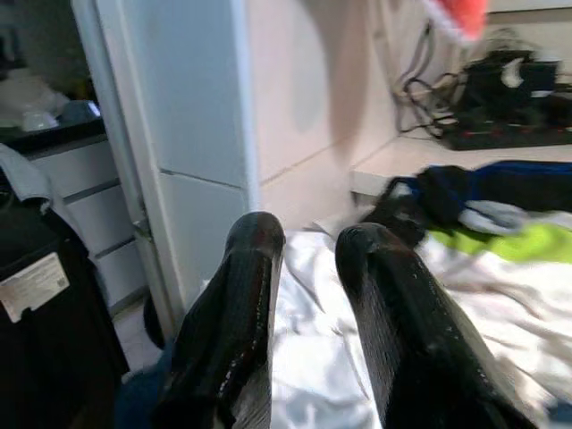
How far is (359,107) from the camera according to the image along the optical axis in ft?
1.593

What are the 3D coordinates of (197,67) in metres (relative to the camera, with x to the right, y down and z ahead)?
(-0.073, -0.127, 0.317)

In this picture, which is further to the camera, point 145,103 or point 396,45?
point 396,45

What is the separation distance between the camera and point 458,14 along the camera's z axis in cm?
27.6

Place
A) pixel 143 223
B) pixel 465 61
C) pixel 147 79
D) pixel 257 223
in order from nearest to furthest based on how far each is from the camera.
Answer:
pixel 257 223 < pixel 147 79 < pixel 143 223 < pixel 465 61

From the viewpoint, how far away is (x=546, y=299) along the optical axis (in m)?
0.208

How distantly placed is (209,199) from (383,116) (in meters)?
0.338

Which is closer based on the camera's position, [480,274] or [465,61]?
[480,274]

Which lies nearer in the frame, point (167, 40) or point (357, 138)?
point (167, 40)

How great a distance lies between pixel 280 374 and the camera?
0.215 m

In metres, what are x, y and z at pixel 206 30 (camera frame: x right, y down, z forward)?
(-0.060, -0.150, 0.297)

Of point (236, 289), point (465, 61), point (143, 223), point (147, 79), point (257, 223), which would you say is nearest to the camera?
point (236, 289)

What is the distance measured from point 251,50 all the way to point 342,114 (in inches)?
7.54

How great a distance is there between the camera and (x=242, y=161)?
0.333 meters

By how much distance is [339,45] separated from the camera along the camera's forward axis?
40.0 cm

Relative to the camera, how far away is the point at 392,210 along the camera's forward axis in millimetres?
268

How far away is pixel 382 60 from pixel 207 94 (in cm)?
30.2

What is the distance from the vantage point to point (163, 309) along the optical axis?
1.656 feet

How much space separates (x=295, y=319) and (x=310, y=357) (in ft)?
0.101

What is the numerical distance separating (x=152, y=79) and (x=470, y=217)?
309 mm

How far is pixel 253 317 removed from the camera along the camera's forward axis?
0.199 ft

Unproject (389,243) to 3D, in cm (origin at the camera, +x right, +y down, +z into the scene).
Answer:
(2.5, 0.7, 8.1)

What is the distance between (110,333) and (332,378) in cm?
41.1
